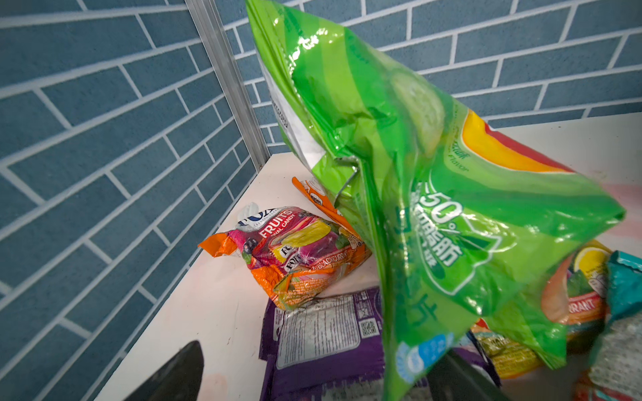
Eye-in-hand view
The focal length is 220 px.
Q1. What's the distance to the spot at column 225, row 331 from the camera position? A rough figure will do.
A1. 22 centimetres, roughly.

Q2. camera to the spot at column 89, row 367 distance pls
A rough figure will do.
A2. About 25 centimetres.

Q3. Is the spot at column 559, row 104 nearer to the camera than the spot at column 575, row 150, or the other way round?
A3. The spot at column 575, row 150.

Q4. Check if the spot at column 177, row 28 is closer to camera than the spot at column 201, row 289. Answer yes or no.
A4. No.

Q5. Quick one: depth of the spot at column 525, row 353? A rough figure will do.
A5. Somewhere near 14 centimetres.

